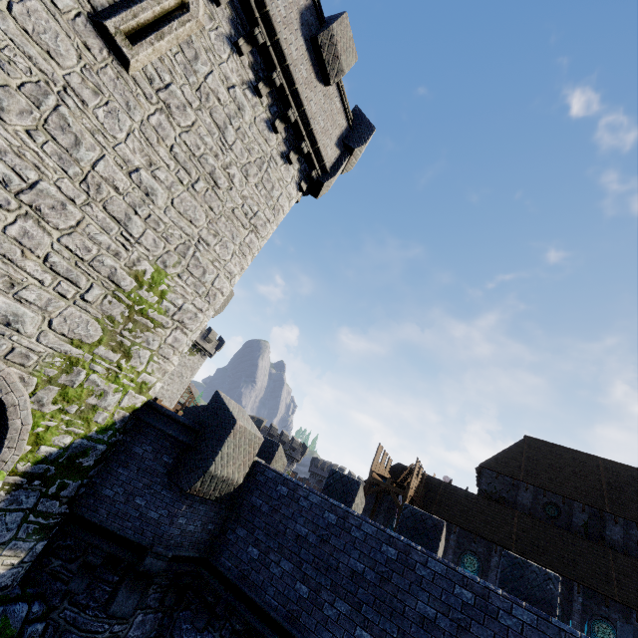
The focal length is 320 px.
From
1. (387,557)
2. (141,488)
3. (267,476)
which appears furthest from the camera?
(267,476)

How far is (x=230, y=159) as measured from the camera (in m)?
8.57

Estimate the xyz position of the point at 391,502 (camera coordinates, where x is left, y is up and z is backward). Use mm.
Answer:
(-6698, -17045, -29562)

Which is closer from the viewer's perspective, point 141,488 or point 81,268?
point 81,268

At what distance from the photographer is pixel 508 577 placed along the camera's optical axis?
898 cm

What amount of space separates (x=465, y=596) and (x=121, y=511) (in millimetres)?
7253

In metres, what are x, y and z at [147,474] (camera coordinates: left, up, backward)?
(3.98, -3.59, -7.38)

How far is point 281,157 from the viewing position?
33.2 ft

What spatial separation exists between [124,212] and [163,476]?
5959 millimetres

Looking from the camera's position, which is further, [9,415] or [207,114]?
[207,114]

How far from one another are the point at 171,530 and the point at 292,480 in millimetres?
2976

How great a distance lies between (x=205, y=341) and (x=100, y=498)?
138ft

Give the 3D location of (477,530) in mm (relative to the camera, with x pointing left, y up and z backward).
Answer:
(-12801, -17162, -25844)

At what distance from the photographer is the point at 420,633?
5961 millimetres

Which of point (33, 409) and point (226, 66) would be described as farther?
point (226, 66)

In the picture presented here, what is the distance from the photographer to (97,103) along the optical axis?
5.96m

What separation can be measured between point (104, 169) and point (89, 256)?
1.71 meters

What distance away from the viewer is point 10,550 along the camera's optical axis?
5.89 meters

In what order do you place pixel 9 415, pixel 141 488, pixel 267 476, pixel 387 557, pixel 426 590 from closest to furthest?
pixel 9 415 → pixel 426 590 → pixel 387 557 → pixel 141 488 → pixel 267 476

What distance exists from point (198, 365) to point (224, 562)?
1668 inches

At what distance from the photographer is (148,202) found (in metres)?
6.98

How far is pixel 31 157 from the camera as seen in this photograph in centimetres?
533

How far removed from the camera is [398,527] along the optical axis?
10641 mm
